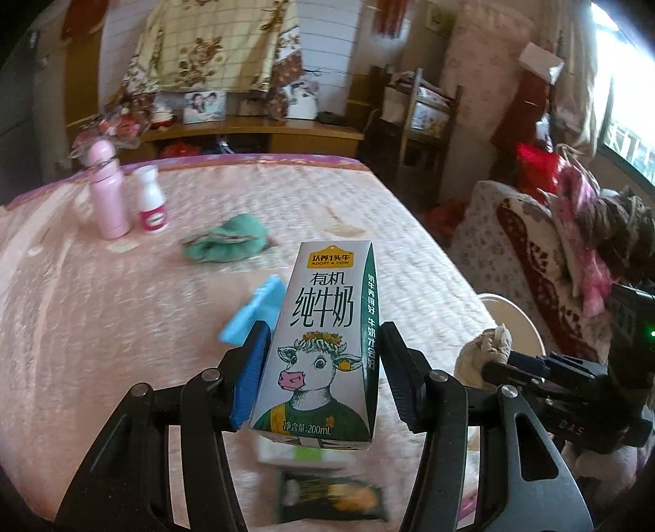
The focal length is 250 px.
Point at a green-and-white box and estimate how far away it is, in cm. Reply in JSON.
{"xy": [317, 397], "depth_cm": 8.4}
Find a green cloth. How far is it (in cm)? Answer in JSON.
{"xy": [242, 237], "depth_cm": 30.0}
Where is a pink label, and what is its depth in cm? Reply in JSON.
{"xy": [155, 218], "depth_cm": 33.3}
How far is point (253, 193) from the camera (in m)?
0.488
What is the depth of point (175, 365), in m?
0.209
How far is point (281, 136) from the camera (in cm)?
125.8
